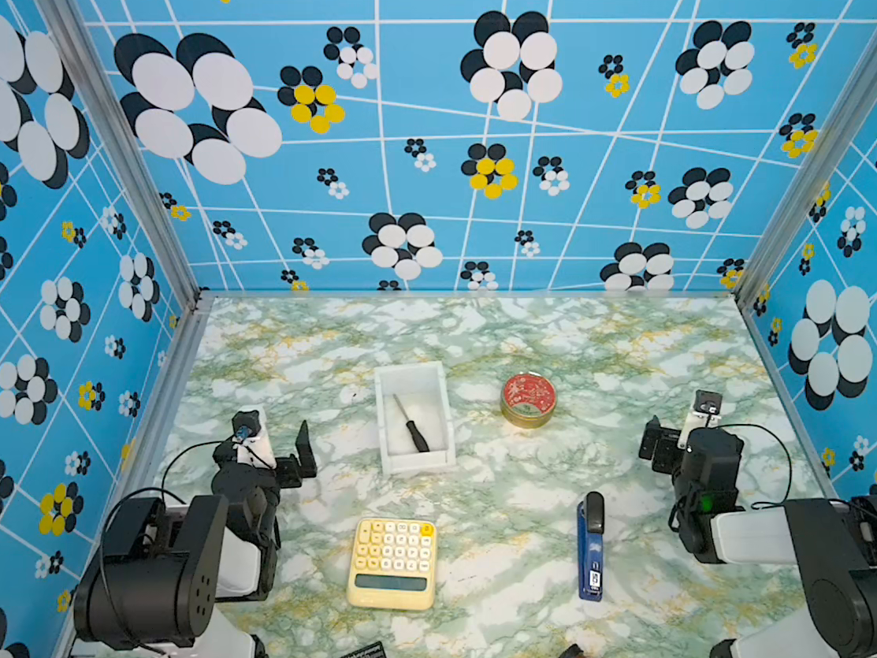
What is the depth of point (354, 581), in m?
0.84
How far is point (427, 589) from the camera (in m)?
0.83
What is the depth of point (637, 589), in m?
0.85
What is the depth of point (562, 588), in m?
0.85
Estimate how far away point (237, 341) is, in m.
1.15
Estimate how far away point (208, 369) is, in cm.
111.0
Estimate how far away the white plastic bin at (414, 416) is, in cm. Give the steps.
Physical size: about 12.4 cm
Endpoints: (381, 419), (448, 413)
Size in pixels = sqrt((448 - 381)^2 + (419 - 413)^2) = 67 px
Focal length: about 580 px
Distance = focal length * physical size / size in pixels = 580 * 12.4 / 67 = 107.3 cm
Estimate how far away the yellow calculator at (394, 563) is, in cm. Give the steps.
Physical size: about 12.7 cm
Endpoints: (351, 560), (436, 566)
Size in pixels = sqrt((436 - 351)^2 + (566 - 560)^2) = 85 px
Distance = focal length * physical size / size in pixels = 580 * 12.7 / 85 = 86.7 cm
